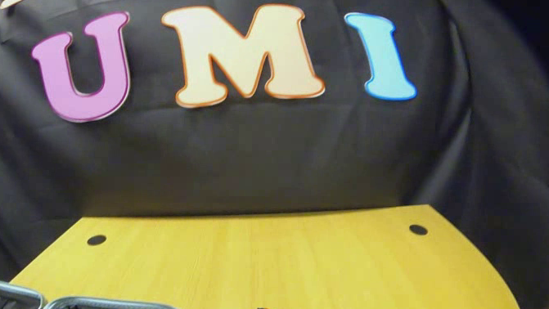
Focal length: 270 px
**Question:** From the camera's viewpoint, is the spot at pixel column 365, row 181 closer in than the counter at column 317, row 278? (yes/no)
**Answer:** No.

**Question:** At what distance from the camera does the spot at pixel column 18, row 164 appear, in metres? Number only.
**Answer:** 0.498

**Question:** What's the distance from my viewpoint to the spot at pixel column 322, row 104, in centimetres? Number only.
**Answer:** 67.2

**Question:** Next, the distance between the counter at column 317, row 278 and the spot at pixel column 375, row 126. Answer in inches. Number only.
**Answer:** 19.0

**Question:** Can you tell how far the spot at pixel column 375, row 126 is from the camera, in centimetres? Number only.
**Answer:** 71.2

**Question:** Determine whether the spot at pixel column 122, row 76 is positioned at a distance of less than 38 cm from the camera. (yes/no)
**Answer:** No.

